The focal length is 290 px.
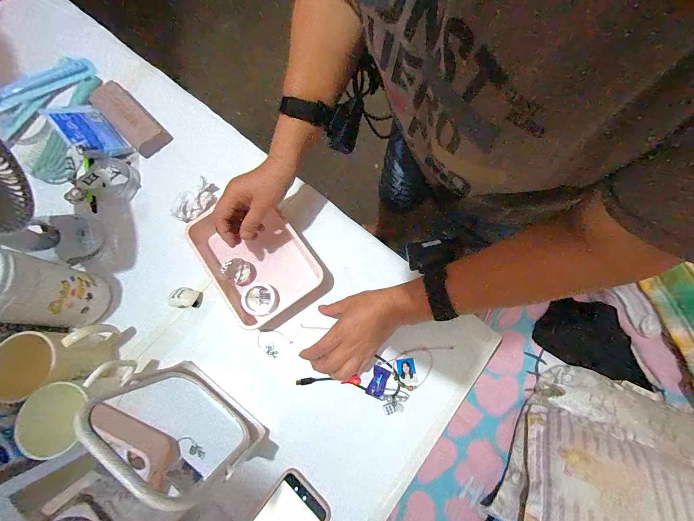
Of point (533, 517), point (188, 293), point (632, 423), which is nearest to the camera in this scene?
point (188, 293)

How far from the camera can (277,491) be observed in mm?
384

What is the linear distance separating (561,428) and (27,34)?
1418 millimetres

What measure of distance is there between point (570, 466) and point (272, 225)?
68.8 centimetres

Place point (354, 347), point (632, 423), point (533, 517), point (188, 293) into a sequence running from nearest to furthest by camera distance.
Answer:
point (354, 347) < point (188, 293) < point (533, 517) < point (632, 423)

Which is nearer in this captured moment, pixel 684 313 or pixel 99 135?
pixel 99 135

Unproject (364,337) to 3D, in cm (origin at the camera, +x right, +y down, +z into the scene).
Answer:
(2.2, 9.8, 37.4)

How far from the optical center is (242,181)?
1.308 ft

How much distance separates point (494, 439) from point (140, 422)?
727mm

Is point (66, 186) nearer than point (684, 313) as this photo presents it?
Yes

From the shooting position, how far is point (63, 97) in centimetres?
60.3

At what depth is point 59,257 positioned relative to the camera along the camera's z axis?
45.9 centimetres

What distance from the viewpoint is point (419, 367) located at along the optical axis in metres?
0.451

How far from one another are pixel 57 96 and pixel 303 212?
579 millimetres

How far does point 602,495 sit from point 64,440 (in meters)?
0.815

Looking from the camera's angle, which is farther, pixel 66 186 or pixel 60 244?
pixel 66 186

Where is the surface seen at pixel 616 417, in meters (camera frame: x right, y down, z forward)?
(0.565, 0.329, 0.618)

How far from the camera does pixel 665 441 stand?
1.922 feet

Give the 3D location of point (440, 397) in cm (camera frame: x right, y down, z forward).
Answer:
(14.1, 20.6, 44.3)

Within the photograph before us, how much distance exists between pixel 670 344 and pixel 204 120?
3.762 ft

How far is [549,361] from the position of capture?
2.470ft

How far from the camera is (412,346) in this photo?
1.507 ft

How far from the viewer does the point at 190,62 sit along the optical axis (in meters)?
0.613
